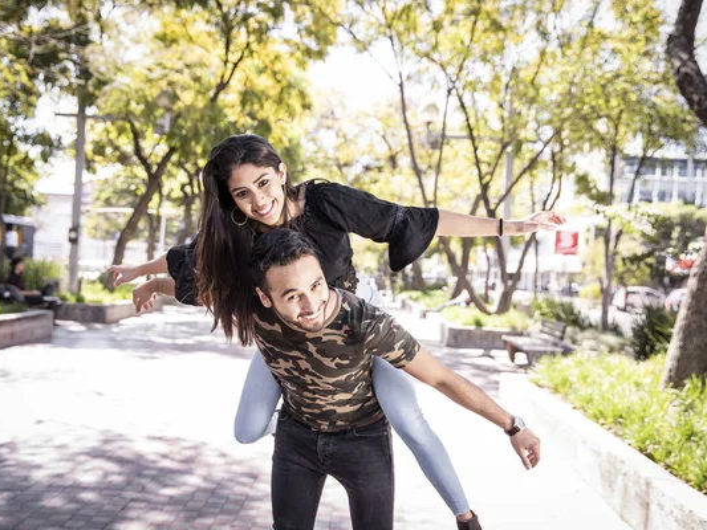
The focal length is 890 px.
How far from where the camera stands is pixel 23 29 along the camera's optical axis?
16.5 metres

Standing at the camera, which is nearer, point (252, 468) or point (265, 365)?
point (265, 365)

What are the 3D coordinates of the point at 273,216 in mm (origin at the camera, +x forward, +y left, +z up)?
(3164, 282, 172)

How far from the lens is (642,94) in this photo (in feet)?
60.0

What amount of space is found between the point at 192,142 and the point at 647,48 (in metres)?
9.73

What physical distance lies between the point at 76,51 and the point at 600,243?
134 feet

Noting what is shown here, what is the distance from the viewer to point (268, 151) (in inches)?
125

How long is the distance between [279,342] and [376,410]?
1.56 feet

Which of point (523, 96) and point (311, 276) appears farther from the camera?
point (523, 96)

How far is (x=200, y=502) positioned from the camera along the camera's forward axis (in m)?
5.54

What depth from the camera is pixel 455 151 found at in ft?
81.5

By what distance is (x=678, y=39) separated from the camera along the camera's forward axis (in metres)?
9.09

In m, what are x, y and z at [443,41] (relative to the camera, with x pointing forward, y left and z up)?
(17.57, -1.78, 4.42)

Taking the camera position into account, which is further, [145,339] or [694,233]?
[694,233]

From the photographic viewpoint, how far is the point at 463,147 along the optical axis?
25669 millimetres

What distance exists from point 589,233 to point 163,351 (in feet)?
140

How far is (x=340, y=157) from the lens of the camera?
129 ft

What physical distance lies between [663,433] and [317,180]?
406 cm

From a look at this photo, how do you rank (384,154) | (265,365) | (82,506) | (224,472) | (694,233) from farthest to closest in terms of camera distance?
(694,233), (384,154), (224,472), (82,506), (265,365)

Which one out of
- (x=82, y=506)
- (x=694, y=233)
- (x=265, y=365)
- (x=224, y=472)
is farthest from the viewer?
(x=694, y=233)

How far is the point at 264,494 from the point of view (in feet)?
19.1

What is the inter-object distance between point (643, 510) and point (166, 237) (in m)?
48.2

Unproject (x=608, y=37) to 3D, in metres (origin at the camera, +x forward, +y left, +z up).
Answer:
(17.10, -4.91, 4.38)
